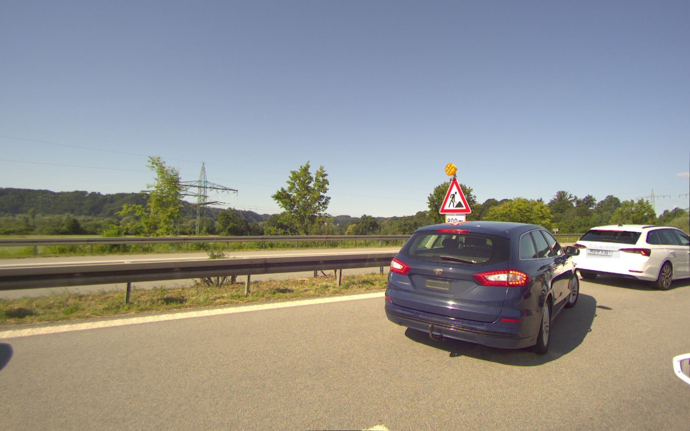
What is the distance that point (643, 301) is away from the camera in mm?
6668

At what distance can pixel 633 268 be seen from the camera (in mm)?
7963

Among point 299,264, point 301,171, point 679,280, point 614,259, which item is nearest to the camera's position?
point 299,264

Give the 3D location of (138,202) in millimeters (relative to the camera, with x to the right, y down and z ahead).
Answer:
(-12478, -879, 21164)

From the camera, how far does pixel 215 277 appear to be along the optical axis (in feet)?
24.4

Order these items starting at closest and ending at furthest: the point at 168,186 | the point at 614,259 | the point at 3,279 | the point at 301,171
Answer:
the point at 3,279
the point at 614,259
the point at 168,186
the point at 301,171

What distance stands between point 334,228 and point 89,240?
1426cm

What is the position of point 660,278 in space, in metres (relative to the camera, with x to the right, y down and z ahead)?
(8.21, 1.52, 9.27)

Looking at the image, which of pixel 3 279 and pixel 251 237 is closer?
pixel 3 279

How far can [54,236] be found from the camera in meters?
15.4

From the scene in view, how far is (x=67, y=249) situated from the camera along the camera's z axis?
17886 millimetres

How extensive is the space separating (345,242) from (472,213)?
71.3 feet

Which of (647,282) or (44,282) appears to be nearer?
(44,282)

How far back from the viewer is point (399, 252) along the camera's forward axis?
4.20 meters

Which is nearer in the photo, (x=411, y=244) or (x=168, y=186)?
(x=411, y=244)

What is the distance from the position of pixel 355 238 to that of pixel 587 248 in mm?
18182

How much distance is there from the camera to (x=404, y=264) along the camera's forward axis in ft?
13.4

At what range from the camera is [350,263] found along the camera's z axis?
24.7 ft

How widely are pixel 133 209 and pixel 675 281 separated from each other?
962 inches

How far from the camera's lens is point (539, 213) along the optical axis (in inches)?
1764

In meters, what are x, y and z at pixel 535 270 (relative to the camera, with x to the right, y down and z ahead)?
(2.09, 0.56, 3.94)

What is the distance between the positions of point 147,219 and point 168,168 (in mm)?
3437

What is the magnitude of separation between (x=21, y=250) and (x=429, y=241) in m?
20.6
